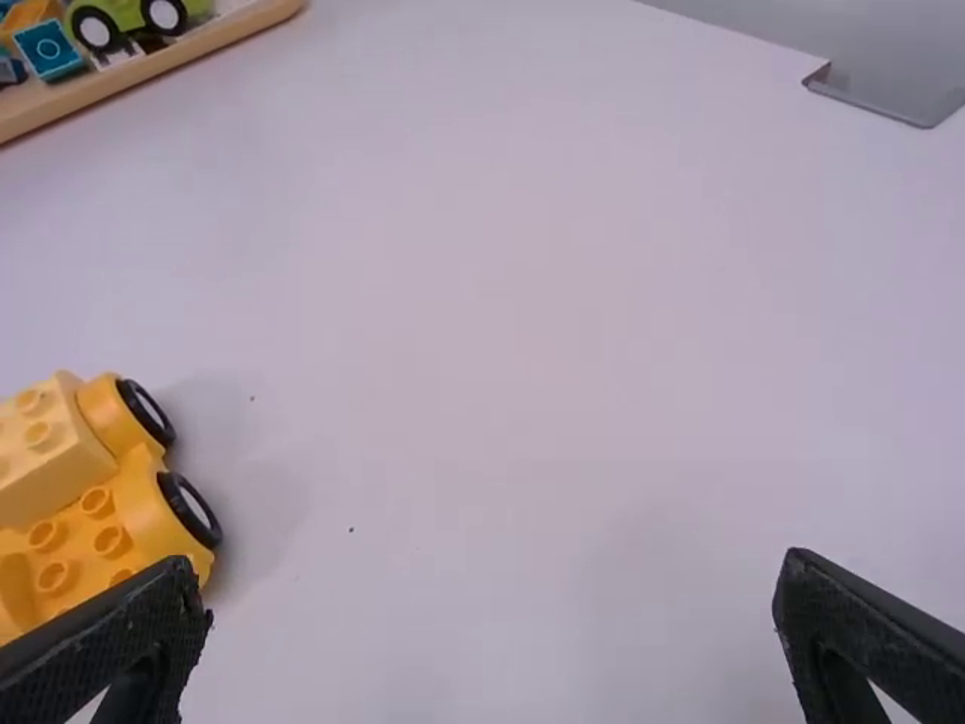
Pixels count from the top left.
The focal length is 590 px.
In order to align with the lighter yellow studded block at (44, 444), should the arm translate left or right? Left, judging by the image.
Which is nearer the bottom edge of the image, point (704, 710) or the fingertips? Point (704, 710) is closer to the bottom edge than the fingertips.
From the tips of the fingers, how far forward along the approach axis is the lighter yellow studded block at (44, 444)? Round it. Approx. 7 cm.
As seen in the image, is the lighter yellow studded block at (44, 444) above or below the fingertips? The lighter yellow studded block at (44, 444) appears above the fingertips in the image.
